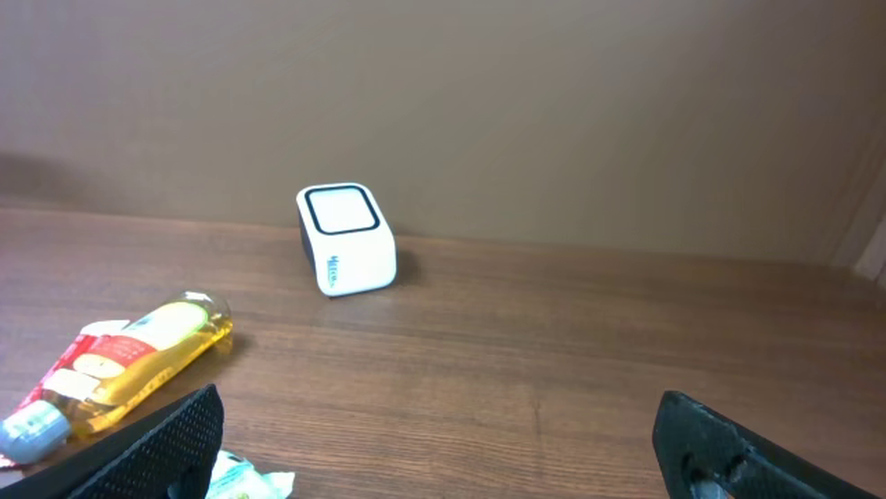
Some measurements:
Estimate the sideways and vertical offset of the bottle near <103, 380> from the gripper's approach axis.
226 millimetres to the left; 133 millimetres down
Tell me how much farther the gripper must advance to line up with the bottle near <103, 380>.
161 millimetres
